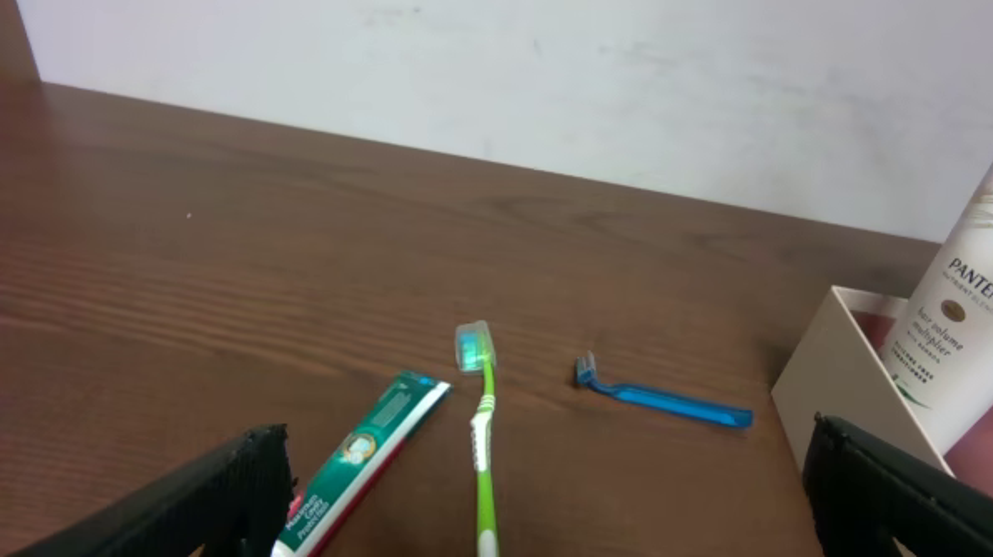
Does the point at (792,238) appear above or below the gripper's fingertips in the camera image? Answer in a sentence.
In the camera image, the point at (792,238) is above the gripper's fingertips.
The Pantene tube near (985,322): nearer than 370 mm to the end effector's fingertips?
yes
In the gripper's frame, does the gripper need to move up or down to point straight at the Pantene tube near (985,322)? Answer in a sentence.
To aim directly at the Pantene tube near (985,322), the end effector must shift, in its own frame, down.
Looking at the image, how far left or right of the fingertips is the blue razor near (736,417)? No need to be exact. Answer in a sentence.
With respect to the gripper tips, the lateral displacement of the blue razor is 121 mm right.
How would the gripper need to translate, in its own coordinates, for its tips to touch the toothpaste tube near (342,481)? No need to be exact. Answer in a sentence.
My fingers reach the toothpaste tube near (342,481) once I move 86 mm left, 122 mm down and 100 mm forward.
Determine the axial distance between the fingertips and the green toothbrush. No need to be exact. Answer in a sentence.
The axial distance from the jaws to the green toothbrush is 199 mm.
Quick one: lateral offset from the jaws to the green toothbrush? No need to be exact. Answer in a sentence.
Measured left/right from the fingertips, the green toothbrush sits 37 mm left.
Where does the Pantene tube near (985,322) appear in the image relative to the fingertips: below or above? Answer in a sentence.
In the image, the Pantene tube near (985,322) is above the fingertips.
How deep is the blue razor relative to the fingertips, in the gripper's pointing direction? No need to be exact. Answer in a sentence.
Along the gripper's pointing direction, the blue razor lies ahead of the fingertips by 182 mm.
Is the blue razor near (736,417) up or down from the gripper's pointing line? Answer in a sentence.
For pointing at the blue razor near (736,417), the required vertical shift in gripper coordinates is down.
